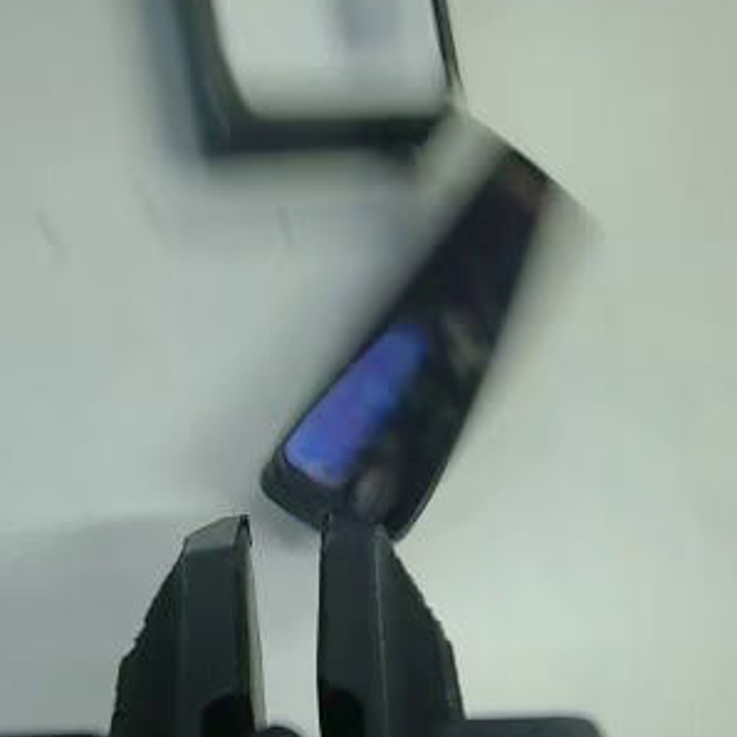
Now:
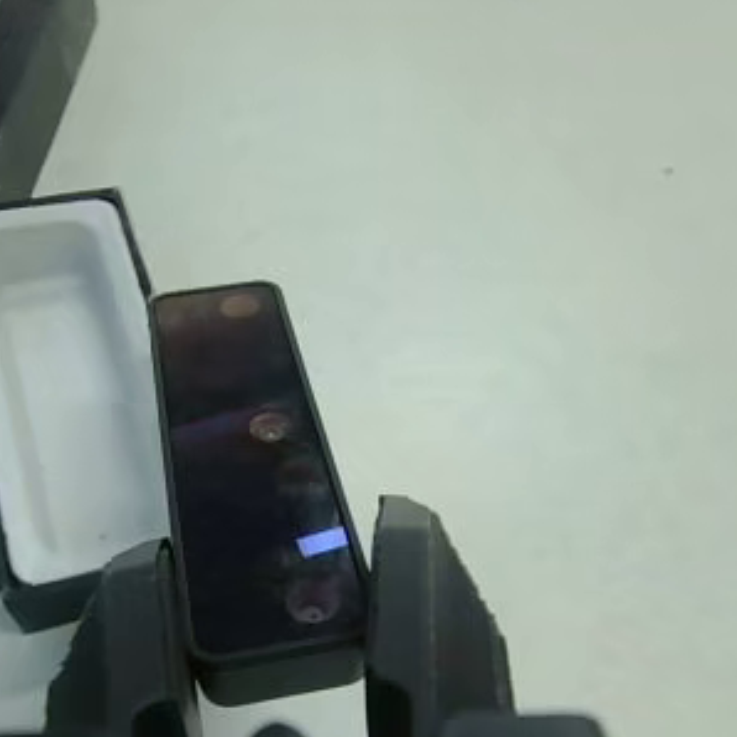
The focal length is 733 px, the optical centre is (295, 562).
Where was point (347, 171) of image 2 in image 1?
out of view
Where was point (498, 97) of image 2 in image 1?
out of view
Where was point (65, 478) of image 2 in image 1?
[264, 17]
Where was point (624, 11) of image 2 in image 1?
out of view
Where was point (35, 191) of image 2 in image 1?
out of view
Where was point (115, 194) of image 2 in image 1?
out of view
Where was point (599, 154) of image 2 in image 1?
out of view
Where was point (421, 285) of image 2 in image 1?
out of view
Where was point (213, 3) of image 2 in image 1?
out of view
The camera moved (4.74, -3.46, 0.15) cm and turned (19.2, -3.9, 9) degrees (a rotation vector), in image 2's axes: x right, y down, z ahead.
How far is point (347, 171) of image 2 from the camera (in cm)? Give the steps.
In image 1: out of view, so can't triangulate
Estimated depth ~ 22.8 cm
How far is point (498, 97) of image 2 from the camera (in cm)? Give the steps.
In image 1: out of view, so can't triangulate
Estimated depth ~ 24.8 cm
